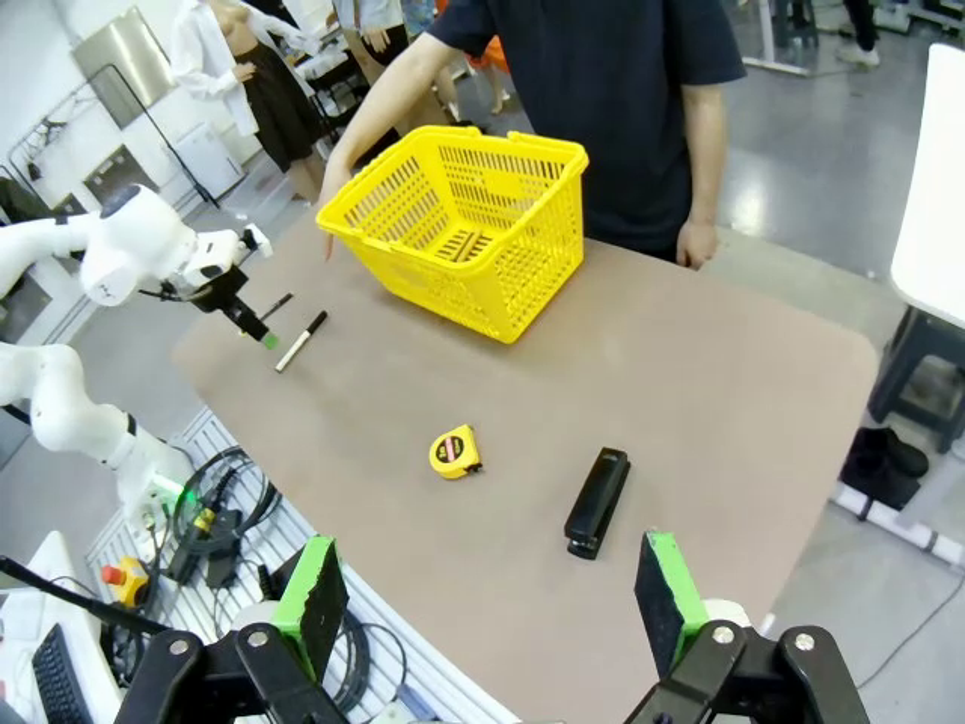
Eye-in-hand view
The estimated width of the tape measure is 0.06 m.
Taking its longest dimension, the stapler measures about 0.12 m.
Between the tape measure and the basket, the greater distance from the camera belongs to the basket.
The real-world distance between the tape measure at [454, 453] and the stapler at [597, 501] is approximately 0.19 m.
